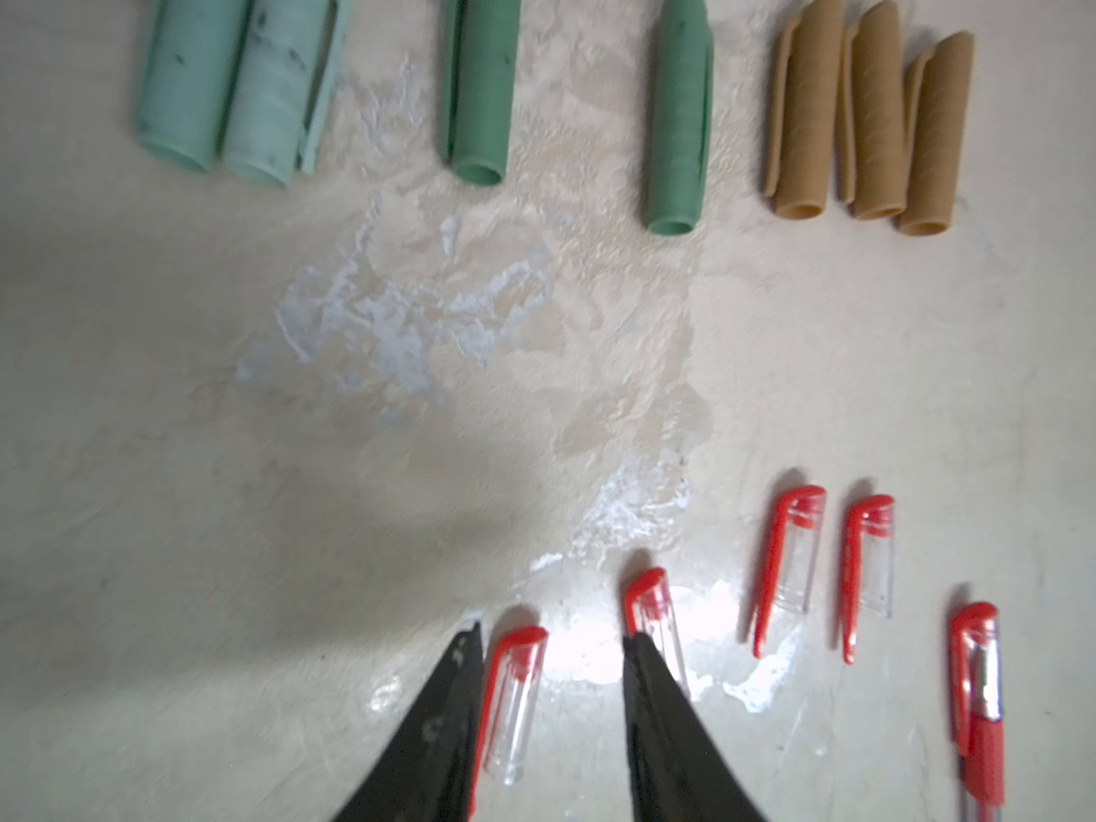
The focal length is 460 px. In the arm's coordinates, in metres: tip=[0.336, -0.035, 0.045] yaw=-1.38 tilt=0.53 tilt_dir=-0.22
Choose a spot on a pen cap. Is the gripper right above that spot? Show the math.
Pen cap: at (196, 29)
Going straight down, the gripper lands at: (520, 596)
Error right in the image ≈ -0.070 m
Error up in the image ≈ 0.123 m
Image right, in the arm's axes = (cos(yaw), sin(yaw)) = (cos(-1.38), sin(-1.38)) = (0.190, -0.982)
Image up, in the arm's axes = (-sin(yaw), cos(yaw)) = (0.982, 0.190)
Move = error right × image right + error up × image up = -0.070 × (0.190, -0.982) + 0.123 × (0.982, 0.190) = (0.107, 0.092) m
New position = tip + move = (0.336, -0.035) + (0.107, 0.092) = (0.443, 0.057) m
Length of the move = √(0.107² + 0.092²) = 0.141 m
Lined up (within 0.02 m)? 0.141 ≥ 0.02, so no
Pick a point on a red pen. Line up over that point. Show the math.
Red pen: at (977, 700)
Going straight down, the gripper lands at: (520, 596)
Error right in the image ≈ 0.162 m
Error up in the image ≈ -0.048 m
Image right, in the arm's axes = (cos(yaw), sin(yaw)) = (cos(-1.38), sin(-1.38)) = (0.190, -0.982)
Image up, in the arm's axes = (-sin(yaw), cos(yaw)) = (0.982, 0.190)
Move = error right × image right + error up × image up = 0.162 × (0.190, -0.982) + (-0.048) × (0.982, 0.190) = (-0.016, -0.168) m
New position = tip + move = (0.336, -0.035) + (-0.016, -0.168) = (0.320, -0.203) m
Length of the move = √((-0.016)² + (-0.168)²) = 0.169 m
Already lined up (within 0.02 m)? 0.169 ≥ 0.02, so no
